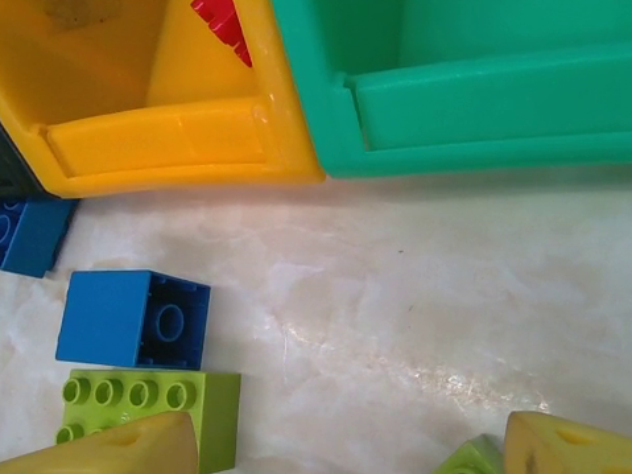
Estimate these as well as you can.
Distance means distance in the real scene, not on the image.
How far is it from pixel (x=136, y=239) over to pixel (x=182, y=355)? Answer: 0.063 meters
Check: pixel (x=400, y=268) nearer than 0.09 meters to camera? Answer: Nope
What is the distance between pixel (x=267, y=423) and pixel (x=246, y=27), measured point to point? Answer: 0.123 meters
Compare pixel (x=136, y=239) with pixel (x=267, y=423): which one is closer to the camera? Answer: Pixel (x=267, y=423)
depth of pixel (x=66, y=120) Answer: 0.206 meters
